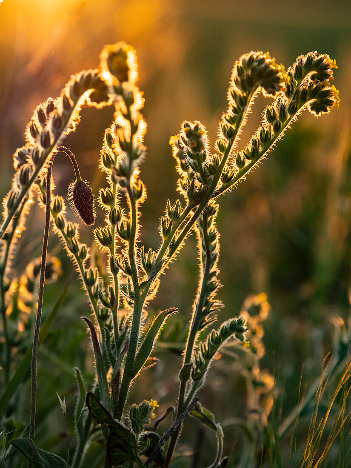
1. Sanity check: how long is the dark seed pod really?
1.8 cm.
2. I'm curious how wide the dark seed pod is.
0.9 cm.
3. What does the cluster of buds at (x=212, y=266) measure lengthwise?
4.8 cm.
4. I'd like to know the width of the silhouetted stem at (x=43, y=280).
0.2 cm.
